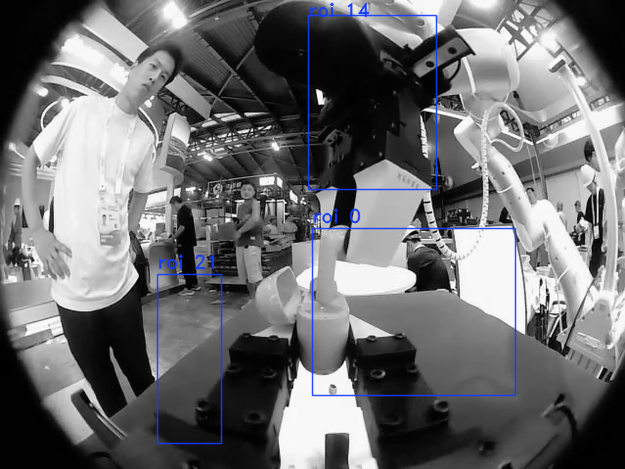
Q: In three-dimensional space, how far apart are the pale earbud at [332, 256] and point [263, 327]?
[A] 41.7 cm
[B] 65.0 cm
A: A
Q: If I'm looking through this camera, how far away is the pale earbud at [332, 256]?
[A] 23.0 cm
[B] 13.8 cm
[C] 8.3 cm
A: C
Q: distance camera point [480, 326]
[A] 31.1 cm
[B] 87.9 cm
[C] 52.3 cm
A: A
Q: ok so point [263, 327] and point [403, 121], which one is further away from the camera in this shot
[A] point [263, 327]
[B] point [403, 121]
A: A
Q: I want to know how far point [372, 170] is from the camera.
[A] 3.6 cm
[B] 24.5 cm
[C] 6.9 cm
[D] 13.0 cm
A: C
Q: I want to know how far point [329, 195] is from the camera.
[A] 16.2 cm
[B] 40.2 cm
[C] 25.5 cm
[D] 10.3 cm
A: D
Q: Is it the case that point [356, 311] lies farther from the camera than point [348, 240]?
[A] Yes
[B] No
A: A
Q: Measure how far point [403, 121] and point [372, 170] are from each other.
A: 2.6 cm.
